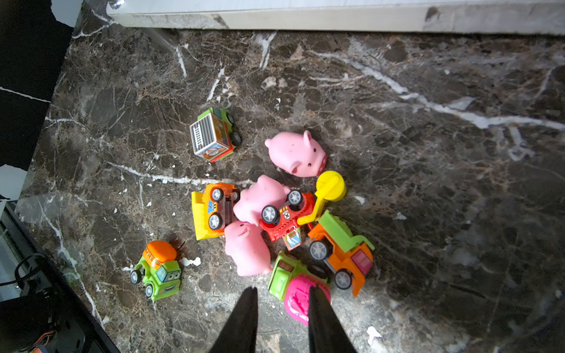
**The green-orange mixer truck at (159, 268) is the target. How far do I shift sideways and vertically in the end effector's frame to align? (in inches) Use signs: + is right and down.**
-4.7, 2.8

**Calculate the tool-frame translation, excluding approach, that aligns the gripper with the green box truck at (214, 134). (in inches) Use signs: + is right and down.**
-2.3, -1.8

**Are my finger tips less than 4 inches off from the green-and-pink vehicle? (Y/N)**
Y

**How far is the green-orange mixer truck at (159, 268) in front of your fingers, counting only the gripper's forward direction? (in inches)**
3.0

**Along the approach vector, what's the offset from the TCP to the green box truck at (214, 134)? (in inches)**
4.2

